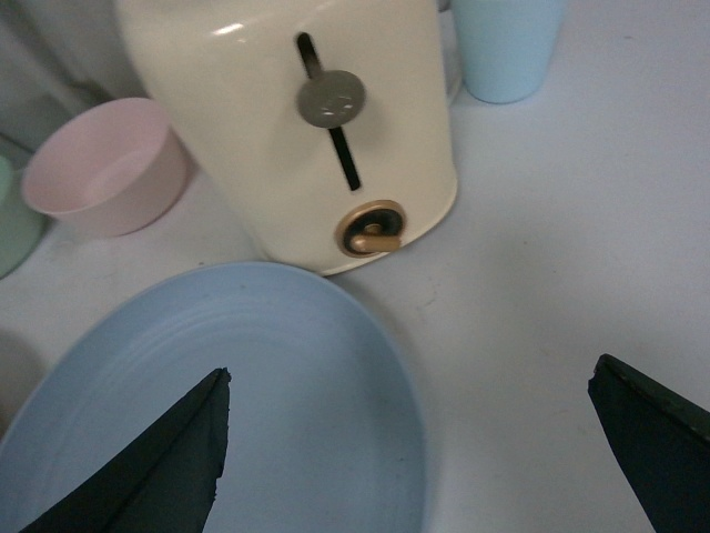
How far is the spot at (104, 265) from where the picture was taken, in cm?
32.6 cm
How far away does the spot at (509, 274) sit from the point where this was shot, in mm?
249 mm
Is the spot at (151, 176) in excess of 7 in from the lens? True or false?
True
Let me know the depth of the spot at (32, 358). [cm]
29.8 cm
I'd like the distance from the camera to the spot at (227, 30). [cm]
14.7 cm
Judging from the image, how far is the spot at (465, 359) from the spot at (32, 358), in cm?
28.5 cm
